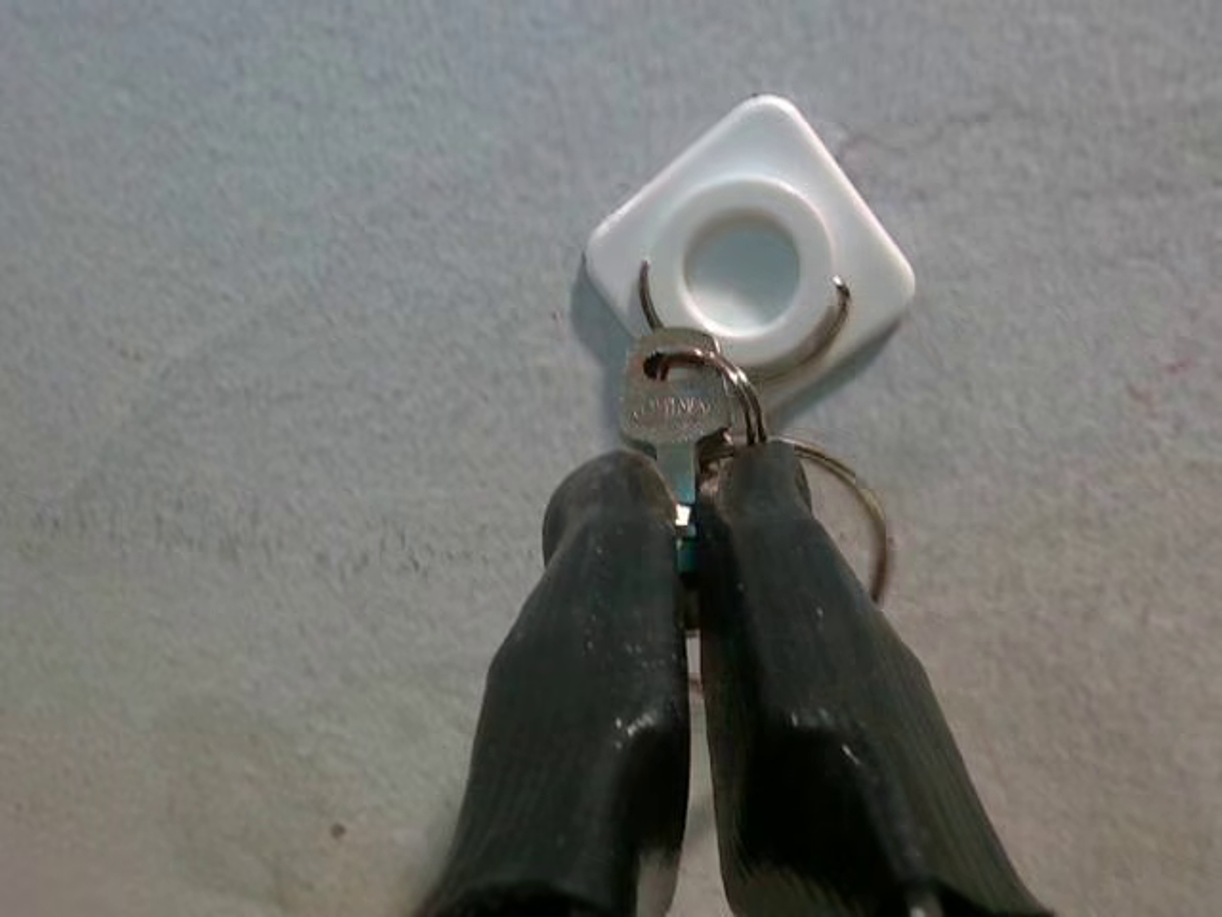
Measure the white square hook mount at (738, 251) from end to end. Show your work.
True size ≈ 4.0 cm
Opposite edges: (671, 165), (830, 370)
Size in pixels = √((830 − 671)² + (370 − 165)²) = 259 px
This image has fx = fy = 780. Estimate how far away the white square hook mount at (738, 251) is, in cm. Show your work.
Distance from the camera = focal length × true size ÷ size in pixels = 780 × 4.0 ÷ 259 = 12.0 cm
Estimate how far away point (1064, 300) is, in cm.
11.4
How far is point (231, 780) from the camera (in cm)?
18.2
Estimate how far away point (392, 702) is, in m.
0.165
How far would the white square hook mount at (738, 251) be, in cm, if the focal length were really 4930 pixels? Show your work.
Distance from the camera = focal length × true size ÷ size in pixels = 4930 × 4.0 ÷ 259 = 76.1 cm
